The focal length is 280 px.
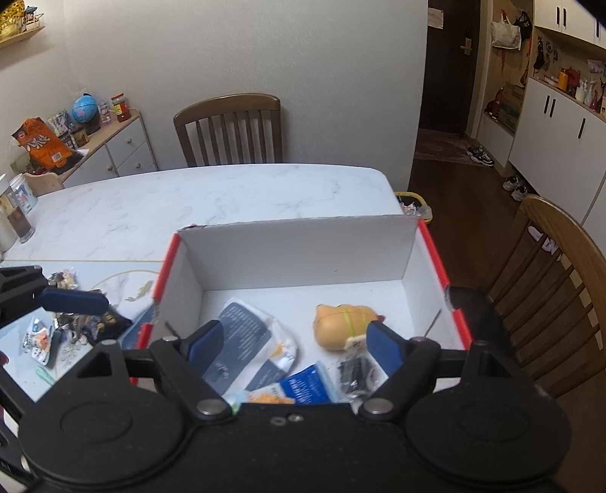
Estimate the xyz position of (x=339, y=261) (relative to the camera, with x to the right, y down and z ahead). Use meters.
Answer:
(0.044, 0.018, 0.335)

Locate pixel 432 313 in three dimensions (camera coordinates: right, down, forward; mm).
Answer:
(130, 66, 257)

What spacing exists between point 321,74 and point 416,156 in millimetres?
1465

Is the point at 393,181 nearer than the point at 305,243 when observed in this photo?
No

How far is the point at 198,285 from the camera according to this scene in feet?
1.119

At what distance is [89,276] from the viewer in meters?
0.391

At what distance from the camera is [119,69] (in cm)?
89.6

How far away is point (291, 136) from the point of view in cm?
117.5

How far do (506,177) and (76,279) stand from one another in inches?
108.28

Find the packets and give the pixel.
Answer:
[41, 340]

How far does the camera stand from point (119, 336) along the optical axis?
31.2 cm

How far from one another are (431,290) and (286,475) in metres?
0.256

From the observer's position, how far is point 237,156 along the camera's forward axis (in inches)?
47.68

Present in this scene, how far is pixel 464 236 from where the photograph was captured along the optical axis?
1.490 m

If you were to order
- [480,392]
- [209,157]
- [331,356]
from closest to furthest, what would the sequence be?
[480,392], [331,356], [209,157]

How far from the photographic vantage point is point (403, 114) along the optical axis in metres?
1.070

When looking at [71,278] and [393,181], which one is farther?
[393,181]

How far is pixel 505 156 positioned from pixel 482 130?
1.573 ft
